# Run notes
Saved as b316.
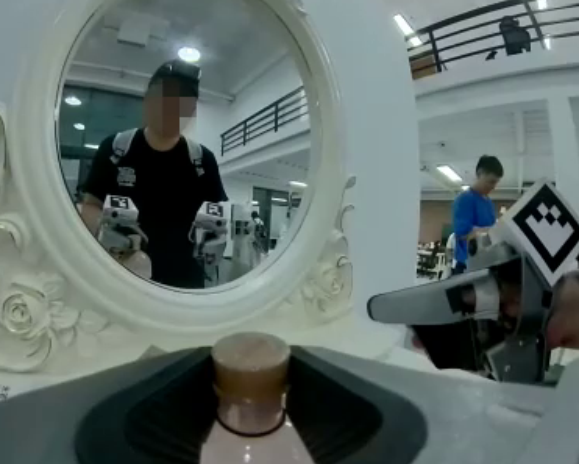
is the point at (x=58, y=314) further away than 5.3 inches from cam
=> Yes.
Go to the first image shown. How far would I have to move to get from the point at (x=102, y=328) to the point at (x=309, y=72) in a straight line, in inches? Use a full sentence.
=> The vector from the point at (x=102, y=328) to the point at (x=309, y=72) has a length of 22.4 inches.
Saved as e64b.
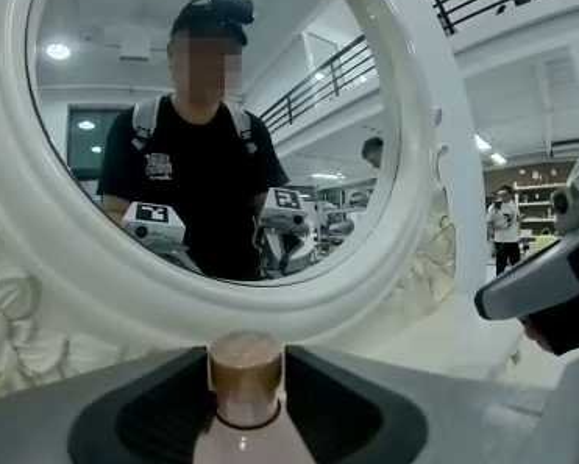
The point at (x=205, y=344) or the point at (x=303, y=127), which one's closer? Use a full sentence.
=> The nearer to the camera, of the point at (x=303, y=127) and the point at (x=205, y=344), is the point at (x=205, y=344).
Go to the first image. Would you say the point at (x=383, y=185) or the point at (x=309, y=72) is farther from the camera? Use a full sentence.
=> Of the point at (x=383, y=185) and the point at (x=309, y=72), the more remote from the camera is the point at (x=383, y=185).
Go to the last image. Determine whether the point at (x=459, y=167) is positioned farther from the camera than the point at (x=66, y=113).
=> No.
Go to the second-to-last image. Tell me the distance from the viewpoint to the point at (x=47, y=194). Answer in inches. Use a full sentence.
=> The point at (x=47, y=194) lies at roughly 6.5 inches from the camera.
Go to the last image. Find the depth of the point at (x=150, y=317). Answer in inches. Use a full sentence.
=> The point at (x=150, y=317) has a depth from the camera of 4.4 inches.
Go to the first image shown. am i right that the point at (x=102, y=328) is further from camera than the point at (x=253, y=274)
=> No.
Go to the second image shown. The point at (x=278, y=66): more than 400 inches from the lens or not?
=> No.
